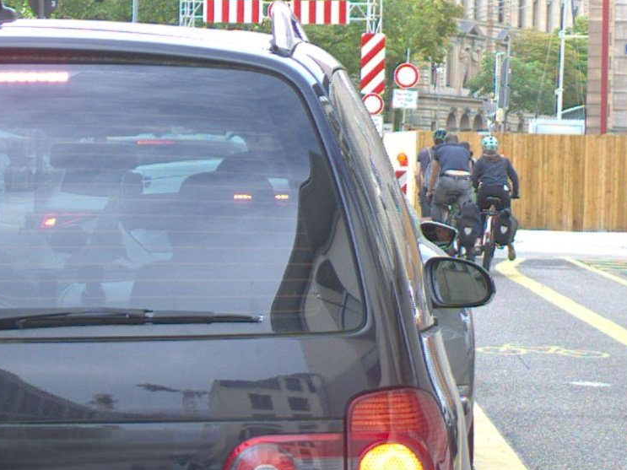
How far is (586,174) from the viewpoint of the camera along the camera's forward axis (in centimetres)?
5951

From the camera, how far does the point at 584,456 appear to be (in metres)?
14.4

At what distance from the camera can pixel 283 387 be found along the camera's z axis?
15.5 feet

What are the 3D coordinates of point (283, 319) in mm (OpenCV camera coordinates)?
(-51, 140, 4828)

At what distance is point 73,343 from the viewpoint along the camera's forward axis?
24.9 feet

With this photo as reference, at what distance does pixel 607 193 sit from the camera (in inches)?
2339

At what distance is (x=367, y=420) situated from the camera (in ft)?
15.8

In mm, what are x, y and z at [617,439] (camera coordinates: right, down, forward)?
(1609, 1074, 15351)

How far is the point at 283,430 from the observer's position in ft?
15.5

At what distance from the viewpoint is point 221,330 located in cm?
557

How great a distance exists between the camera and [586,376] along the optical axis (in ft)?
63.5
